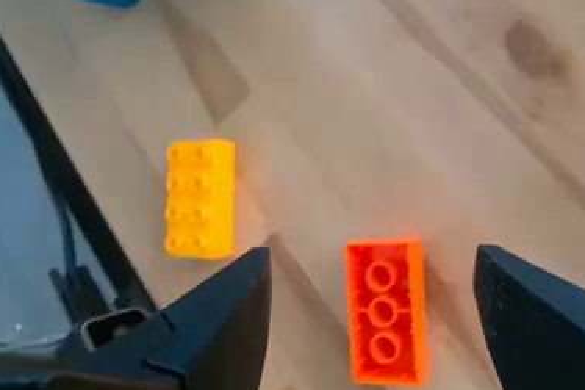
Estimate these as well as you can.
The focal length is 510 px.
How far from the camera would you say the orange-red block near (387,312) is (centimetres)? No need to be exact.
23 centimetres.
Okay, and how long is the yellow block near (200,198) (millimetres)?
63 millimetres.
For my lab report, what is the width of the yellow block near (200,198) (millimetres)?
37 millimetres.
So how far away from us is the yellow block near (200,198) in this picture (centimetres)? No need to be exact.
27 centimetres.
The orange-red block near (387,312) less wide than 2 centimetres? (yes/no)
No.
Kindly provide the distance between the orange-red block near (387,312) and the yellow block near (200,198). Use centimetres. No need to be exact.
11 centimetres.
